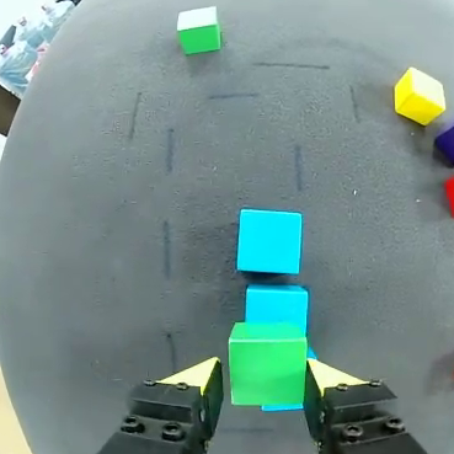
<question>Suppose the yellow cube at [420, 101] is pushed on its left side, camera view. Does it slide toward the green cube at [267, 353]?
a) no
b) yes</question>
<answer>a) no</answer>
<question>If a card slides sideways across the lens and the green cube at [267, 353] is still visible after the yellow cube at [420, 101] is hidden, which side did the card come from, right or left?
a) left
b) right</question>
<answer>b) right</answer>
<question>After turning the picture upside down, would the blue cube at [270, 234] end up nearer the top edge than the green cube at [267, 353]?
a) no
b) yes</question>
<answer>a) no</answer>
